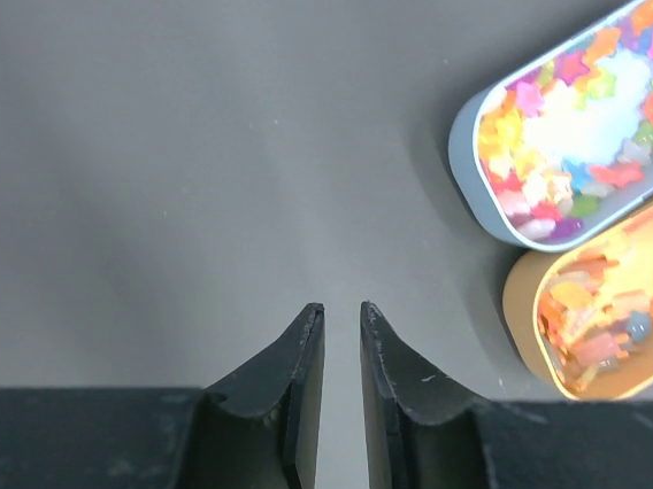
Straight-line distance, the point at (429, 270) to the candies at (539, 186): 0.084 m.
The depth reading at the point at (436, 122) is 0.277 m.
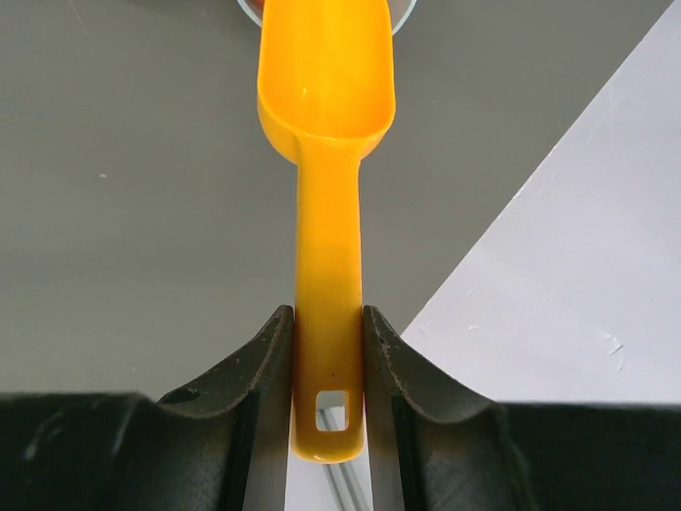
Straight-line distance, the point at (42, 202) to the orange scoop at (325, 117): 0.220 m.
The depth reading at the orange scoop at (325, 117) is 0.143 m.
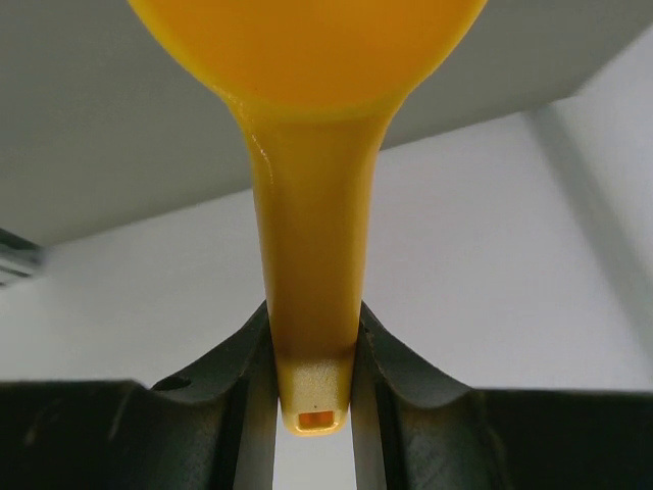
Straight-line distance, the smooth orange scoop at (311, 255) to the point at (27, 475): 0.064 m.
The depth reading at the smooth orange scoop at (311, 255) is 0.089 m.
